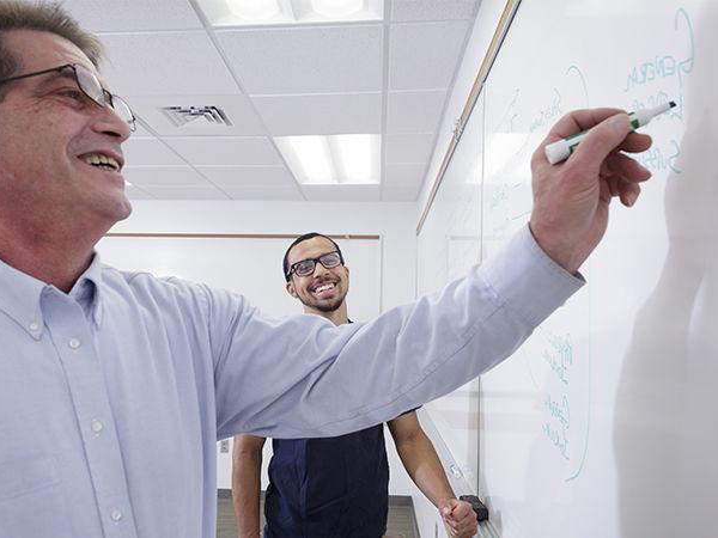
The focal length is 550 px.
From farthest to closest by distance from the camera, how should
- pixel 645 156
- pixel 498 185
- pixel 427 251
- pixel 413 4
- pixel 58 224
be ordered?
pixel 427 251 > pixel 413 4 > pixel 498 185 > pixel 58 224 > pixel 645 156

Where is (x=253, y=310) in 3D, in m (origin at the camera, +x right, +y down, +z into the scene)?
(-0.19, 0.07, 0.97)

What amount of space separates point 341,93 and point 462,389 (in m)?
1.36

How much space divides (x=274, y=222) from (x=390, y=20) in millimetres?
2959

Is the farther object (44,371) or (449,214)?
(449,214)

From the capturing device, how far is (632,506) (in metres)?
0.59

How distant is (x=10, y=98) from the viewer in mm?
744

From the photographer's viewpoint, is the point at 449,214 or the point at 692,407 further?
the point at 449,214

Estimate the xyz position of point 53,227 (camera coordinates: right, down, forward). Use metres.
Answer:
(-0.43, -0.06, 0.74)

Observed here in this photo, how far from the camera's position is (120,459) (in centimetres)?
68

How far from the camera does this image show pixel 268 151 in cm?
323

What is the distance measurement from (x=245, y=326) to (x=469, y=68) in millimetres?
1355

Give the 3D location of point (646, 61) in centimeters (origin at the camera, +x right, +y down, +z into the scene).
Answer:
(29, -21, 58)

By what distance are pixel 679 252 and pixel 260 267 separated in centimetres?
419

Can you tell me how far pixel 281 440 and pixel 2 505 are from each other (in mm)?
1175

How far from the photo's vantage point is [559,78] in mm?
872

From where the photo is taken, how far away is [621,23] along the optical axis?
2.10ft

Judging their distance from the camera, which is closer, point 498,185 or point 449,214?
point 498,185

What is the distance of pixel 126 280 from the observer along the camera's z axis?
0.89 meters

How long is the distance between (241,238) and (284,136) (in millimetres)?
1780

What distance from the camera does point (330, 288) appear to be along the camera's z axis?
2.07m

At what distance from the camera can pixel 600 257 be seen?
2.31 feet

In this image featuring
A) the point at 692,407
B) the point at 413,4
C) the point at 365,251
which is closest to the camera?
the point at 692,407
